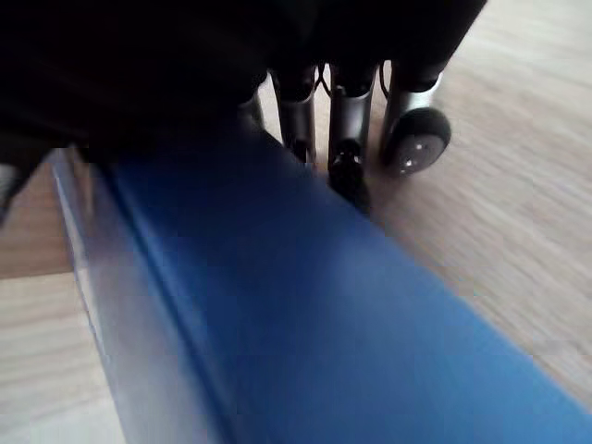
depth of the spot at pixel x=240, y=173	3.3 inches
the spot at pixel x=386, y=120 distance to camera	4.9 inches
further back: the spot at pixel x=348, y=294 or the spot at pixel x=252, y=138	the spot at pixel x=252, y=138
the spot at pixel x=216, y=166 distance from viewpoint	3.3 inches
the spot at pixel x=352, y=220 depth from viewpoint	3.4 inches
camera-to-spot at pixel x=154, y=247 distance	2.5 inches
